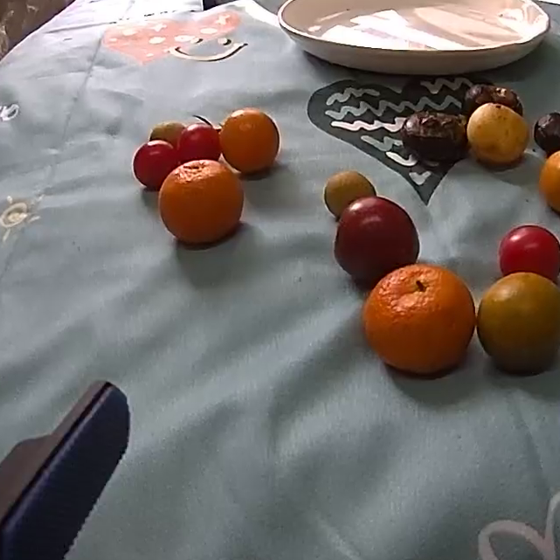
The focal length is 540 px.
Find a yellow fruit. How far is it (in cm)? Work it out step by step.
Location: (496, 132)
Endpoints: (466, 126), (526, 145)
Size in pixels = √((526 - 466)² + (145 - 126)²) = 63 px
Actual size ≈ 3.9 cm
Depth = focal length × actual size / size in pixels = 540 × 3.9 / 63 = 33.4 cm
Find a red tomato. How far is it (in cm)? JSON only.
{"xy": [525, 250], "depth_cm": 23.3}
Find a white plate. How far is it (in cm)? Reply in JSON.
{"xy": [398, 25], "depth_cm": 51.3}
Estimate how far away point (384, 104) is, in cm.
39.2
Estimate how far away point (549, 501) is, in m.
0.150
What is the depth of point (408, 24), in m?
0.517
